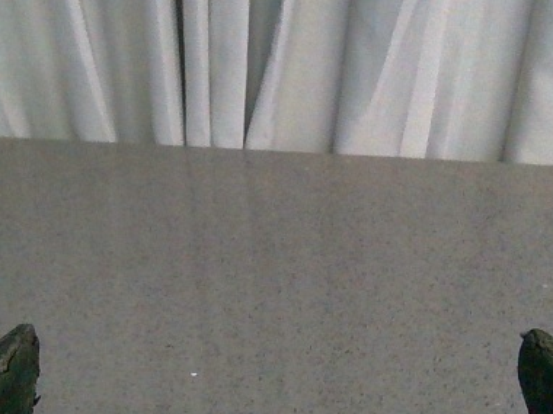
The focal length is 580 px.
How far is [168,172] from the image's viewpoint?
641 millimetres

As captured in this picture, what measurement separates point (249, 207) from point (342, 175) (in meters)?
0.116

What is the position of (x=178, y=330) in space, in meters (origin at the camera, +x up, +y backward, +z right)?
(-0.092, -0.424, -0.073)

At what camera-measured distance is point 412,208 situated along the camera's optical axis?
22.42 inches

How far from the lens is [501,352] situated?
0.409 metres

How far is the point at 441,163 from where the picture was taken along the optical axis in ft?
2.128

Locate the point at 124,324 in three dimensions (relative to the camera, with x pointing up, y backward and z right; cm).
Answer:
(-8.9, -43.0, -11.5)

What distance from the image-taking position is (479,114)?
2.120ft

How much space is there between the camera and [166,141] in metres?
0.692

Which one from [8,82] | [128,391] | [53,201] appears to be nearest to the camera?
[128,391]

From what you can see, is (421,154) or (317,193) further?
(421,154)

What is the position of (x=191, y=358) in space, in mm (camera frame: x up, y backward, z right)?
(-106, -401, -60)

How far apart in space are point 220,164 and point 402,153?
0.202 meters

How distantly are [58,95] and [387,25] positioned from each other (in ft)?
1.310

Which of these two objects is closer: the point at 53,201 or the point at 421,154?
the point at 53,201

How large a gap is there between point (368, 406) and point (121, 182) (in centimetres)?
37.3

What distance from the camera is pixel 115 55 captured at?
0.657 meters

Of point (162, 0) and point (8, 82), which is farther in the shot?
point (8, 82)

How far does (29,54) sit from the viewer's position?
67.7cm

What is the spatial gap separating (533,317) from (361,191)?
0.215m

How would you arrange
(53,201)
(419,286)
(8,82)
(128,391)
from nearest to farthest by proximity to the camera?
(128,391)
(419,286)
(53,201)
(8,82)

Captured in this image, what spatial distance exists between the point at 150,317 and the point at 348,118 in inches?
12.77

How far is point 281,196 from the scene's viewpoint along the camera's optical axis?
592 millimetres
